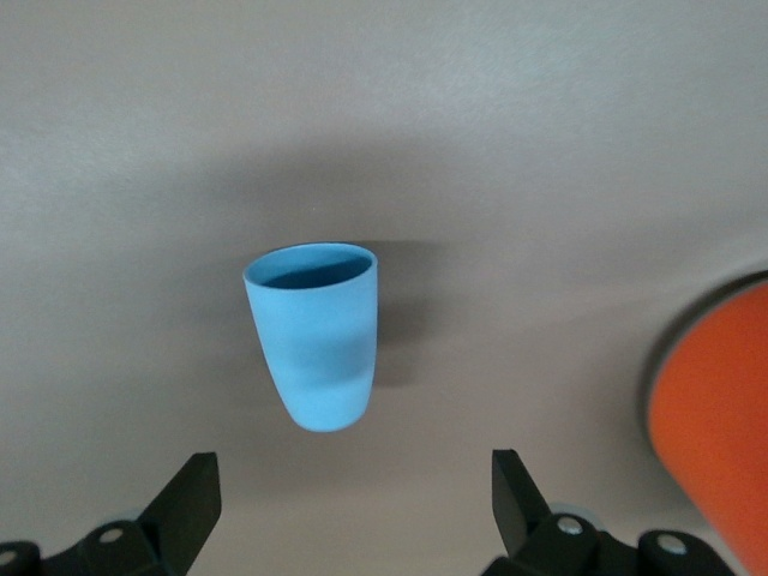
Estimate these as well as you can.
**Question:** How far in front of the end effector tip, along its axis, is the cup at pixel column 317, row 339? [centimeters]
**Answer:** 9.3cm

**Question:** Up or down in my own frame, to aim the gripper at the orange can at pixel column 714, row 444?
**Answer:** down

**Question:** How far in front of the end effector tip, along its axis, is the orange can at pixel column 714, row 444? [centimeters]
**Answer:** 8.3cm

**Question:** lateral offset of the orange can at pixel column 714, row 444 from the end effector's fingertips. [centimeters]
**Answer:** 19.1cm to the right

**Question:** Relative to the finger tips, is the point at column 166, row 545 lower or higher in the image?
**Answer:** lower

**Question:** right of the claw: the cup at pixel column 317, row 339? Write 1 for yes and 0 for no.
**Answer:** 0

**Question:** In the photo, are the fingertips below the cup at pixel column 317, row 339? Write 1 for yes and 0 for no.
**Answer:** 1

